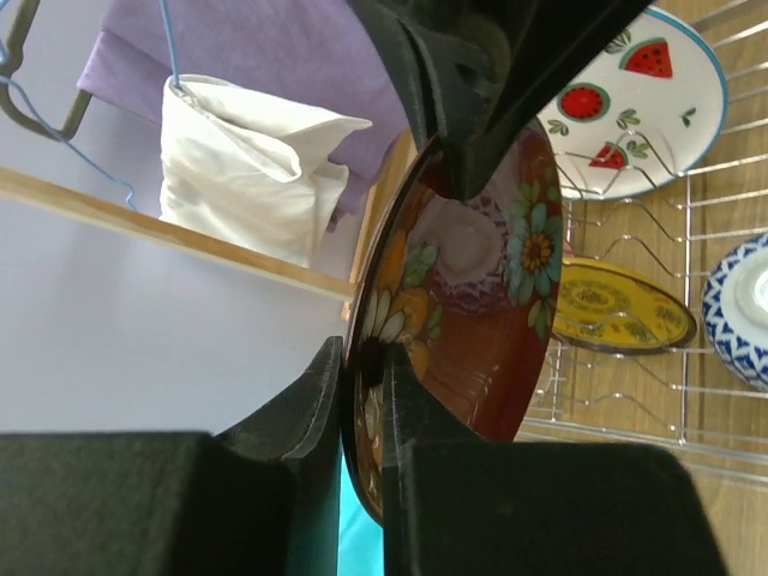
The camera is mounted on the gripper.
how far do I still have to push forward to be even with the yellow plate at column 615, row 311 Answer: 14.7 cm.
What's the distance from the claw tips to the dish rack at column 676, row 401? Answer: 34.1 cm.
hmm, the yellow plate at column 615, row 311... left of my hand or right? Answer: Right.
